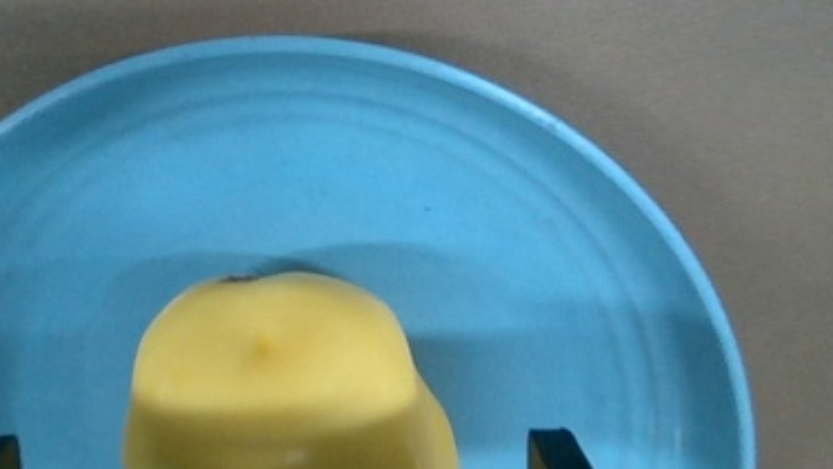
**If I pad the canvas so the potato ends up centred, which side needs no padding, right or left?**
right

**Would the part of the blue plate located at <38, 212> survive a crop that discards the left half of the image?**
no

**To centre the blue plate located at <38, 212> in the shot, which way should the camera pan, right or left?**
left

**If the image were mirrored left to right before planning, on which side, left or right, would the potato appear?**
right

